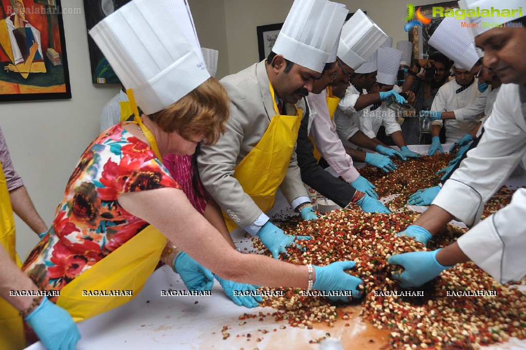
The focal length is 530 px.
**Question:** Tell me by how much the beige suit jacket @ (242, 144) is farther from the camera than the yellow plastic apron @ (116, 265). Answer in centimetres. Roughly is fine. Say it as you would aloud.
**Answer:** Fifty-nine centimetres.

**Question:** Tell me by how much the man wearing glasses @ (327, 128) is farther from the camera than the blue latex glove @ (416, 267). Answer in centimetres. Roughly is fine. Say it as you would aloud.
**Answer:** One hundred sixteen centimetres.

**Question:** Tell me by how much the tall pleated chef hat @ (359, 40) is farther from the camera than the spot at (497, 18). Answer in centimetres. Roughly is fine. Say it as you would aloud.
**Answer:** One hundred forty-one centimetres.

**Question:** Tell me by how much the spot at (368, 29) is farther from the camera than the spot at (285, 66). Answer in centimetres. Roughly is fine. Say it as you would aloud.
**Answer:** Eighty-two centimetres.

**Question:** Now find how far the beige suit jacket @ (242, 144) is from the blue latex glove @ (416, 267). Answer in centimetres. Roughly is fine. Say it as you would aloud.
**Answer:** Eighty-two centimetres.

